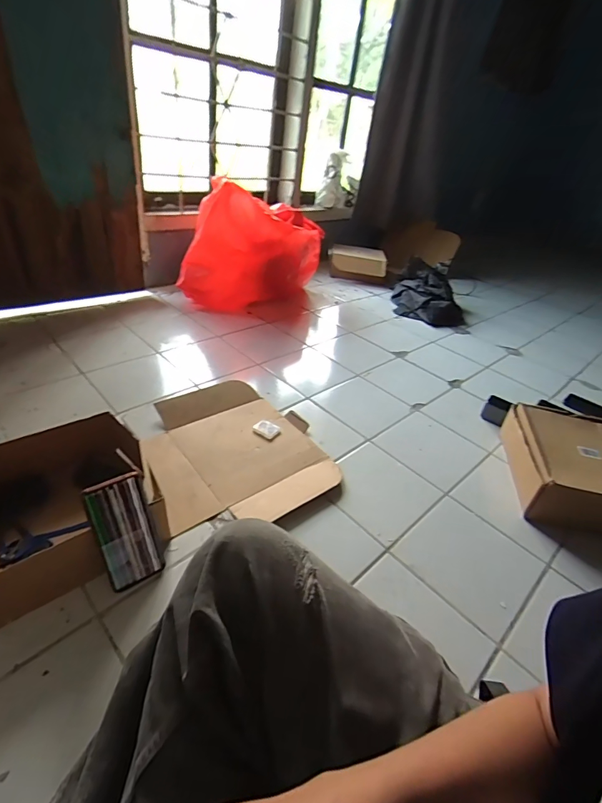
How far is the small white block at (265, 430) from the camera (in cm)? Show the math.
Edges: (255, 424), (278, 436)
Physical size: about 5.8 cm
Size in the image = sqrt((278 - 255)^2 + (436 - 424)^2) = 26 px
Focal length: about 400 px
Depth = focal length * physical size / size in the image = 400 * 5.8 / 26 = 89.2 cm
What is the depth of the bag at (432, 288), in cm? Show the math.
Edges: (393, 311), (463, 311)
Physical size: about 28.3 cm
Size in the image = 463 - 393 = 70 px
Depth = focal length * physical size / size in the image = 400 * 28.3 / 70 = 161.7 cm
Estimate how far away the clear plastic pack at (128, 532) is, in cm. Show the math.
Edges: (109, 479), (139, 583)
Physical size: about 15.4 cm
Size in the image = sqrt((139 - 109)^2 + (583 - 479)^2) = 108 px
Depth = focal length * physical size / size in the image = 400 * 15.4 / 108 = 57.0 cm
